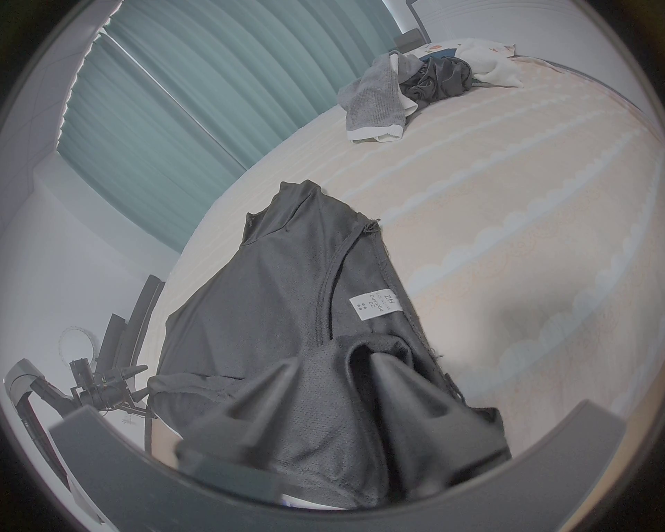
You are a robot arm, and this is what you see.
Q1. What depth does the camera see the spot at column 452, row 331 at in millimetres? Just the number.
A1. 93

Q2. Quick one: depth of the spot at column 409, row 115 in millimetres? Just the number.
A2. 251

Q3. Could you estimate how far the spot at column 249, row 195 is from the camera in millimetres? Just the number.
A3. 560

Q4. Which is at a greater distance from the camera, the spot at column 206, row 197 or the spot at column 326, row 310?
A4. spot at column 206, row 197

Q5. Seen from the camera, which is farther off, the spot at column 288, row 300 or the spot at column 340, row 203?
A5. spot at column 340, row 203

